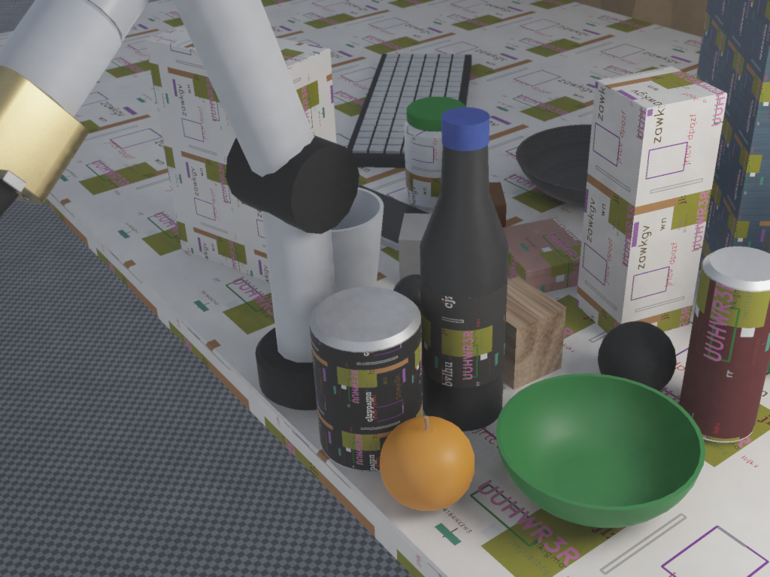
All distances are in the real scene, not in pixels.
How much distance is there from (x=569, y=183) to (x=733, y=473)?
1.457 ft

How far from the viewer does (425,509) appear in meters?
0.61

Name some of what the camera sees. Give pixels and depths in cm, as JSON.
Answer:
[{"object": "bowl", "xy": [599, 448], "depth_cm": 66.3}, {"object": "box", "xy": [647, 196], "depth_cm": 70.6}]

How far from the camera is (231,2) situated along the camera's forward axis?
53.8 centimetres

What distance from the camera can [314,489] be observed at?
60.64 inches

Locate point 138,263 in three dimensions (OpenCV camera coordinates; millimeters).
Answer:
(-237, -24, 913)

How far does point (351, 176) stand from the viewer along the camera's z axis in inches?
25.49

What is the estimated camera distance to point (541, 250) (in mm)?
855

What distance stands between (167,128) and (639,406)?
480mm

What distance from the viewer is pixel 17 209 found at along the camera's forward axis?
2431 mm

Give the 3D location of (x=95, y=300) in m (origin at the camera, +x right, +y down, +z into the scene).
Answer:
(-0.625, 0.027, 2.049)

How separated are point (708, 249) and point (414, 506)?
0.39 meters

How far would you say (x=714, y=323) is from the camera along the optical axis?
2.041 ft

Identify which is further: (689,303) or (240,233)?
(240,233)

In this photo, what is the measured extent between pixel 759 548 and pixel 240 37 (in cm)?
44.2

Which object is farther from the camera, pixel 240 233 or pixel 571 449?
pixel 240 233

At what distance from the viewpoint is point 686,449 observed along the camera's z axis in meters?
0.62

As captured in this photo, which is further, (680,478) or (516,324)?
(516,324)
